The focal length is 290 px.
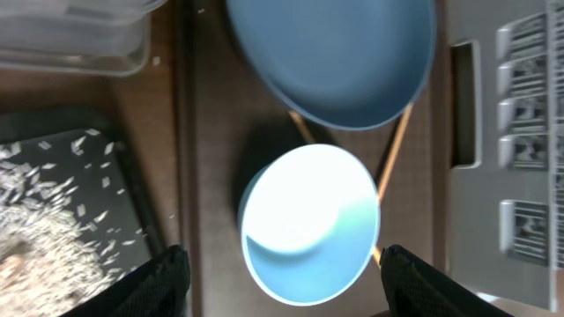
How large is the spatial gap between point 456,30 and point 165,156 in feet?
1.181

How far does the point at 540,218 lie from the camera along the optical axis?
28.4cm

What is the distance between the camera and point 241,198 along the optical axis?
23.3cm

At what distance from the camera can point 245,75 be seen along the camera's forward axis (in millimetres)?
235

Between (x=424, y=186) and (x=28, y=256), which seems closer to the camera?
(x=28, y=256)

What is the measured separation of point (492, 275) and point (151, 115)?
1.276ft

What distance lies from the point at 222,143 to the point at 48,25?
0.418 feet

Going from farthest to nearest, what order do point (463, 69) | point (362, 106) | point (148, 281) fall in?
1. point (463, 69)
2. point (362, 106)
3. point (148, 281)

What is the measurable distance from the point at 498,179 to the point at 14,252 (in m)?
0.422

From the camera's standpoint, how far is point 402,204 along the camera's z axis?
0.318 m

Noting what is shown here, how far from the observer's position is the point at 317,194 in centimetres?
25.6

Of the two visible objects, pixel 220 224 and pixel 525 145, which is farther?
pixel 525 145

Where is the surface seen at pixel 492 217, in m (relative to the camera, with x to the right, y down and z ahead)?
(0.235, 0.065, 0.320)

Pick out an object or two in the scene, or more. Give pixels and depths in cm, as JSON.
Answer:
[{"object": "pale-blue bowl", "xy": [307, 219], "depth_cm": 25.6}, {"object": "wide blue dish", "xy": [335, 53], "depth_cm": 27.3}]

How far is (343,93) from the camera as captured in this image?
0.276 m

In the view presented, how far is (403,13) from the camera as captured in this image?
277mm

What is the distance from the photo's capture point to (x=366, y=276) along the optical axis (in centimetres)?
29.6

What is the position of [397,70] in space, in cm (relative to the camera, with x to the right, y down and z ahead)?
(10.8, -8.6, 27.5)
